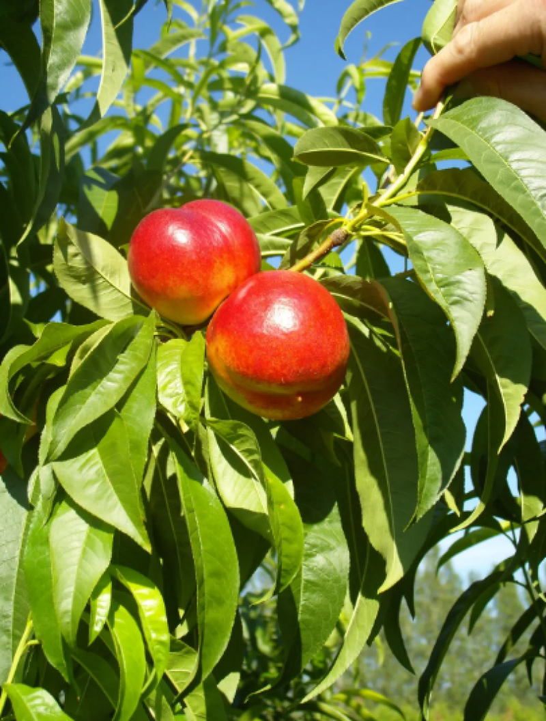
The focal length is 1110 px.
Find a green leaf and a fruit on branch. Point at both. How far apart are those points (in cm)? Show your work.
Green leaf: at (385, 454), depth ~ 53.2 cm
Fruit on branch: at (278, 345), depth ~ 50.3 cm
Difference across the image ~ 7.2 cm
Depth difference = 53.2 - 50.3 = 2.9 cm
Distance = sqrt(difference across the image**2 + depth difference**2) = sqrt(7.2**2 + 2.9**2) = 7.8 cm
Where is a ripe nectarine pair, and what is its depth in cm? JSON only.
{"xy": [256, 315], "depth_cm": 50.7}
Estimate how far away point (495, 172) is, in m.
0.473
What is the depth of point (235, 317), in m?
0.513
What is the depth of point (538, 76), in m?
0.571
